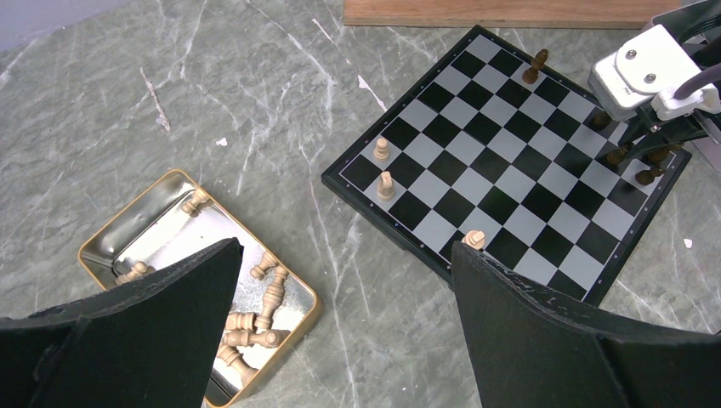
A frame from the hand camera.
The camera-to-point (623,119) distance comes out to 246 millimetres.
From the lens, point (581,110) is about 409 millimetres away.
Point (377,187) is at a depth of 373 millimetres.
